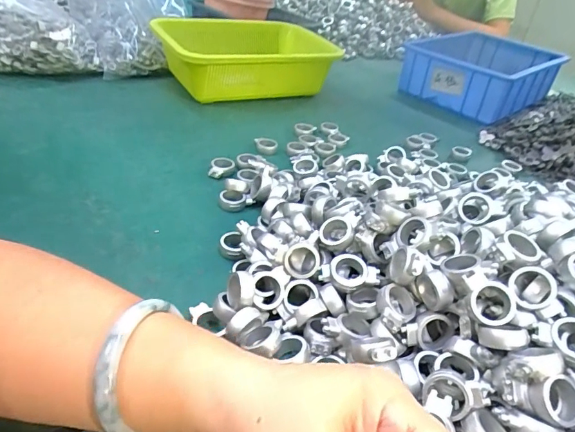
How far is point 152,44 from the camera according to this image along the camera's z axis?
0.685 meters

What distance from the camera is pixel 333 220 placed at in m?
0.328

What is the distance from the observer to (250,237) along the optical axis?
354mm

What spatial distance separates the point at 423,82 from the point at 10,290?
70.0 centimetres

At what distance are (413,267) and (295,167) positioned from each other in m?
0.209

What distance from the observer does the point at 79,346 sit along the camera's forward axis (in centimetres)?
20.2

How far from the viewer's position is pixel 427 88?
739mm

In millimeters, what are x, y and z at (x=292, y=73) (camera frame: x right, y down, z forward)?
(8, -213, 638)

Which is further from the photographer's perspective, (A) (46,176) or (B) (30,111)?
(B) (30,111)

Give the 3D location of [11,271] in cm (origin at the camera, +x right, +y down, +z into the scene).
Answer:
(-14.7, 3.0, 23.4)

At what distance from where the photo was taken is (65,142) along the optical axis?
0.483 metres

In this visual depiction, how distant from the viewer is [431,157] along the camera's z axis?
1.798 feet

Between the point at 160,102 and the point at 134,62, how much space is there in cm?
10.2

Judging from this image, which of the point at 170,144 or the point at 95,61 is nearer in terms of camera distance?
the point at 170,144

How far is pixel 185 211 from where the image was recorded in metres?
0.400

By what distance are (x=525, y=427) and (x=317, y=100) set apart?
0.552 m

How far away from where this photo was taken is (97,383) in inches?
7.67

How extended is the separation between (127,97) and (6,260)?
395 millimetres

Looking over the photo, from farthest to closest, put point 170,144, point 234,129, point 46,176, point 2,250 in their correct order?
1. point 234,129
2. point 170,144
3. point 46,176
4. point 2,250

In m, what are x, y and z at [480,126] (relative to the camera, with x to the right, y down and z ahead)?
(0.308, -0.142, 0.675)

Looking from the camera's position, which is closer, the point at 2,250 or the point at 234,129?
the point at 2,250

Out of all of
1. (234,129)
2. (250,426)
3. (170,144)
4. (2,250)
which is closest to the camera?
(250,426)

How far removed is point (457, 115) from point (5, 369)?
0.696m
